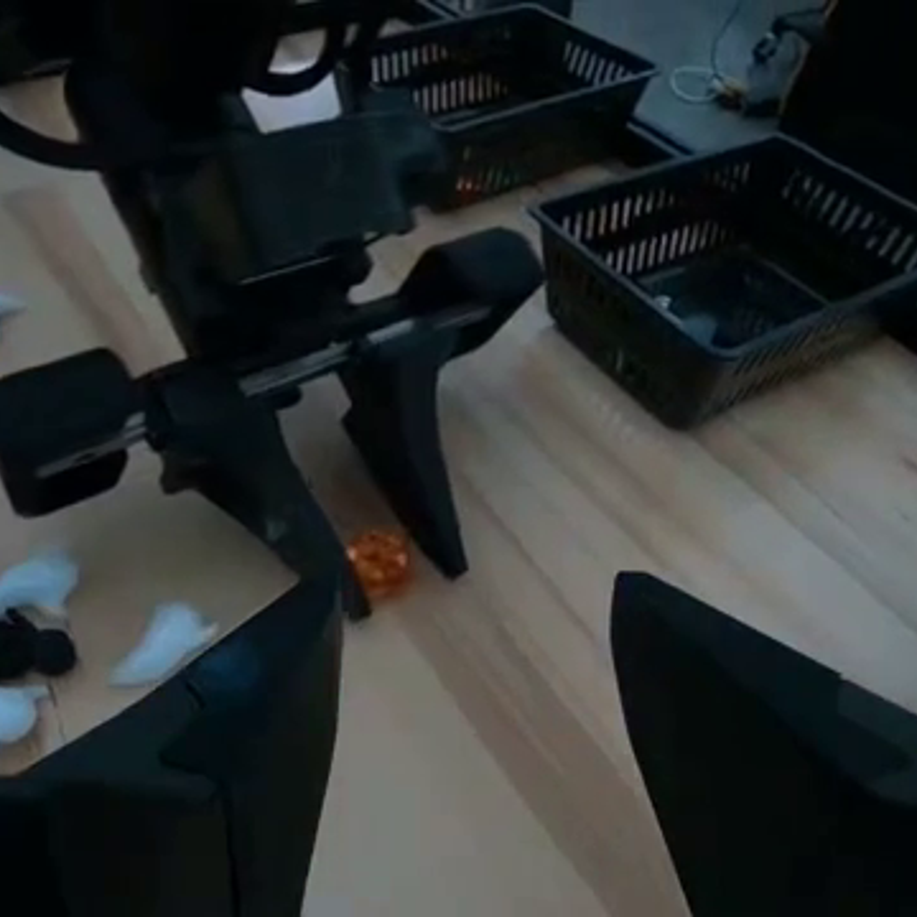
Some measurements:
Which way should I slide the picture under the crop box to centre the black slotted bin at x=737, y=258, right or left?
left
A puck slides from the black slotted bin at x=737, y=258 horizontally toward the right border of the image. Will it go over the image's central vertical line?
no
